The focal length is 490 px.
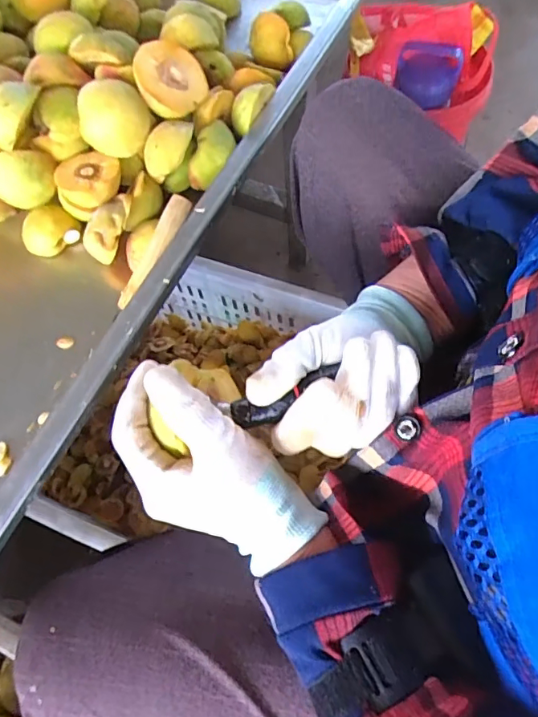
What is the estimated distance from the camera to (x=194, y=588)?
0.347 meters

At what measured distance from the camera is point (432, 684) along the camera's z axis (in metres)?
0.246

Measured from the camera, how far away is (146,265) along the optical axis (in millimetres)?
433

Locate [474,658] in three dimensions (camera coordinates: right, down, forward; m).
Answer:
(0.107, 0.156, 0.253)

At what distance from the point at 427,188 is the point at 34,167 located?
14.01 inches

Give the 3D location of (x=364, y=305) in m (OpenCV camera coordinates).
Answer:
(0.067, -0.037, 0.340)

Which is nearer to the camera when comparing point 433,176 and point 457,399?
point 457,399

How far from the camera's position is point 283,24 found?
53.0cm

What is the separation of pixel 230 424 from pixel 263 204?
64.9cm

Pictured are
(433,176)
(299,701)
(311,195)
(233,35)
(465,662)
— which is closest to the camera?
(465,662)

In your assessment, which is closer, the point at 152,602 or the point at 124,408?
the point at 124,408

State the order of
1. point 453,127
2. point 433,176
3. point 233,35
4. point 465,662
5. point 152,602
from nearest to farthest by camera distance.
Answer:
point 465,662 < point 152,602 < point 433,176 < point 233,35 < point 453,127

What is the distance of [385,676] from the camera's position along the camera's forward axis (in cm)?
24.3

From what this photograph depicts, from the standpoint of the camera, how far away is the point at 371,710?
0.239m

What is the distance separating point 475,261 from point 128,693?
0.358 m

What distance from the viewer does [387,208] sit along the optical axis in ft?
1.334

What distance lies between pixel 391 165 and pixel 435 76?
1.512ft

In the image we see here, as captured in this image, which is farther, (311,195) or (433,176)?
(311,195)

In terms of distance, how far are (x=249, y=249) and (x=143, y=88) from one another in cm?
49.9

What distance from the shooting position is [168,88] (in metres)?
0.453

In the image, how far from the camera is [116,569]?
1.222ft

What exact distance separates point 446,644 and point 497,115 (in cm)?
111.3

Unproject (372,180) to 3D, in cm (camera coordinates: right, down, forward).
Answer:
(8.5, -14.6, 40.1)
